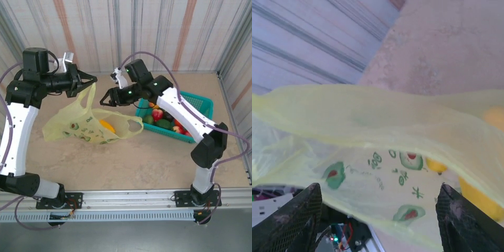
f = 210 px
Is the spot at pixel (444, 221) less than 140 mm away from where the picture was taken?
yes
Let me know whether the spot at pixel (398, 37) is farther from the camera than 200 mm.
yes
Depth-wise, which is further back, the spot at pixel (475, 18) or the spot at pixel (389, 8)?
spot at pixel (389, 8)
